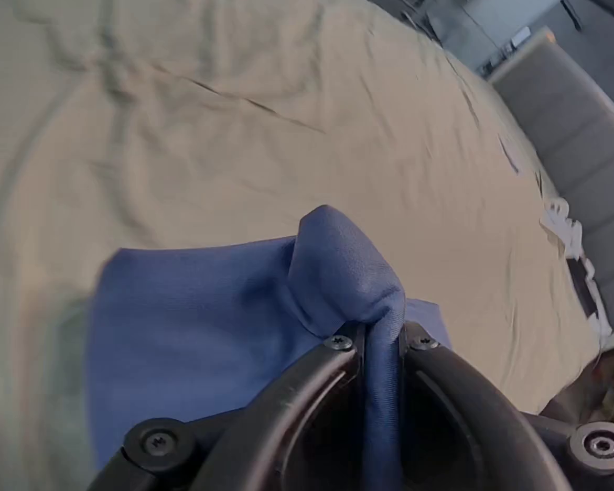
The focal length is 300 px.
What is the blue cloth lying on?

A wrinkled beige sheet

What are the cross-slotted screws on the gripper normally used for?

Fastening parts together

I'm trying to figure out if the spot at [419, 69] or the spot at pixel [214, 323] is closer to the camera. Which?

The spot at pixel [214, 323].

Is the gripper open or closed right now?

It is closed, pinching a fold of fabric between its jaws.

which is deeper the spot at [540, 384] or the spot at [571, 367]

The spot at [571, 367].

